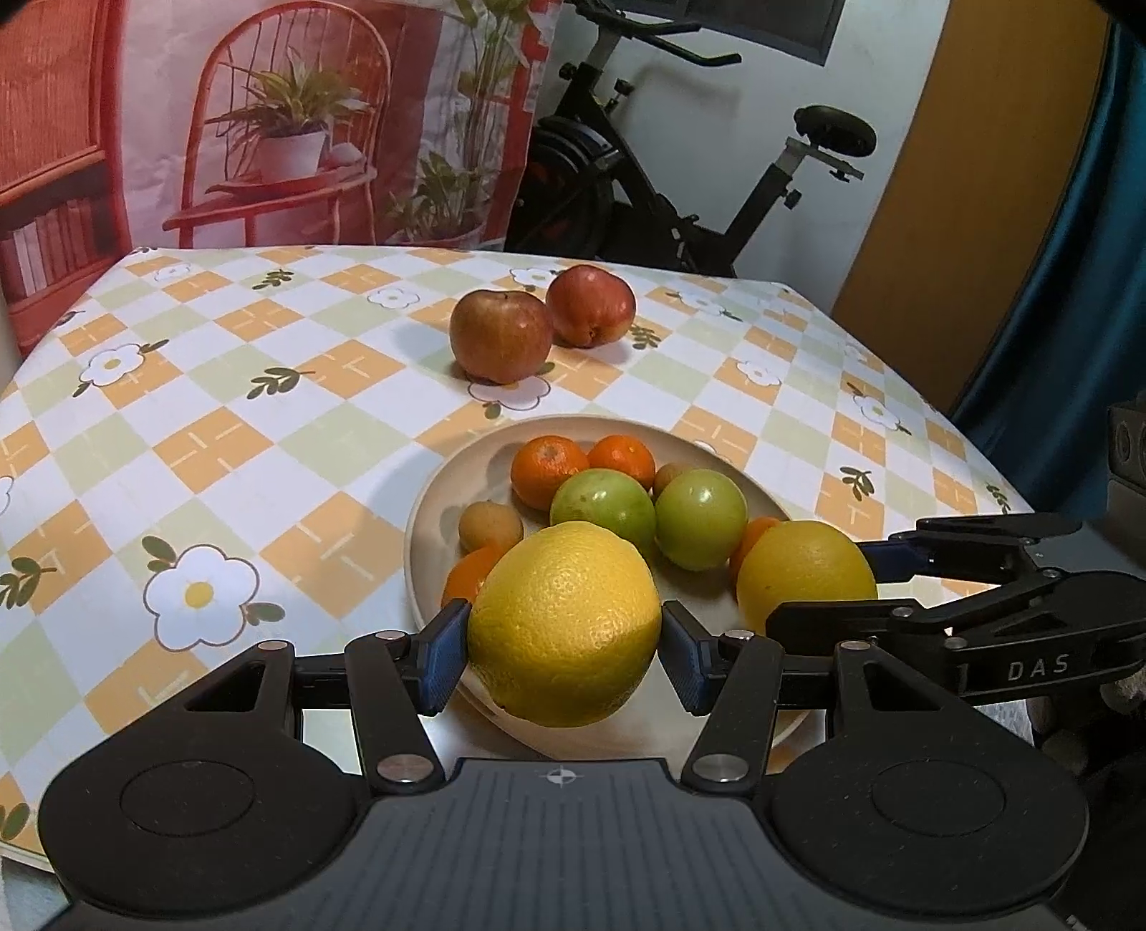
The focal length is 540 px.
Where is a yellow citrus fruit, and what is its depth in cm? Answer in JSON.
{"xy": [566, 615], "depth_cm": 12.6}
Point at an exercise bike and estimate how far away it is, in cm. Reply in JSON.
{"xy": [566, 211], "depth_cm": 135.8}
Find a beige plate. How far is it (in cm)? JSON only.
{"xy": [650, 725], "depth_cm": 19.2}
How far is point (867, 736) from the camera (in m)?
0.06
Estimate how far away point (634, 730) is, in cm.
19.0
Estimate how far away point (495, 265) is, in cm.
51.4
